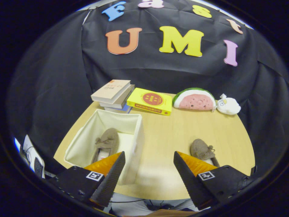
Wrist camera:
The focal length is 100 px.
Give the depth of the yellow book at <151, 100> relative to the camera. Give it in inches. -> About 23.1 inches from the camera.
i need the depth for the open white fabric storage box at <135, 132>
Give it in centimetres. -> Close to 27.1 centimetres.
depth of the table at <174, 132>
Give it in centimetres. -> Estimated at 46.5 centimetres.
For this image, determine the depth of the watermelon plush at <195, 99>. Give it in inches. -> The camera is 22.2 inches from the watermelon plush at <195, 99>.
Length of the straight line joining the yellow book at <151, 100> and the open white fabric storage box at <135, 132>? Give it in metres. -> They're about 0.348 metres apart.
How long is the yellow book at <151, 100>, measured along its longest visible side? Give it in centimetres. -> 26.6 centimetres, roughly.
